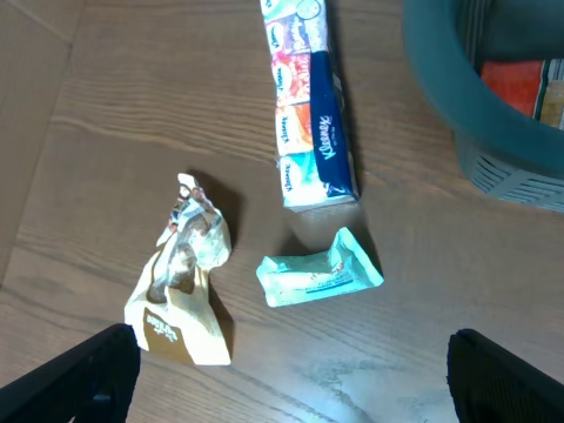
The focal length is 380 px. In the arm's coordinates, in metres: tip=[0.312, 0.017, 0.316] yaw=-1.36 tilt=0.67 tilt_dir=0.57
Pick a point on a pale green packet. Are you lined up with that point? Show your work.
Pale green packet: at (330, 274)
Spot straight below the gripper: (374, 292)
Error right in the image ≈ -0.037 m
Error up in the image ≈ 0.018 m
Image right, in the arm's axes = (cos(yaw), sin(yaw)) = (cos(-1.36), sin(-1.36)) = (0.209, -0.978)
Image up, in the arm's axes = (-sin(yaw), cos(yaw)) = (0.978, 0.209)
Move = error right × image right + error up × image up = -0.037 × (0.209, -0.978) + 0.018 × (0.978, 0.209) = (0.010, 0.040) m
New position = tip + move = (0.312, 0.017) + (0.010, 0.040) = (0.322, 0.057) m
Length of the move = √(0.010² + 0.040²) = 0.041 m
Lined up (within 0.02 m)? 0.041 ≥ 0.02, so no
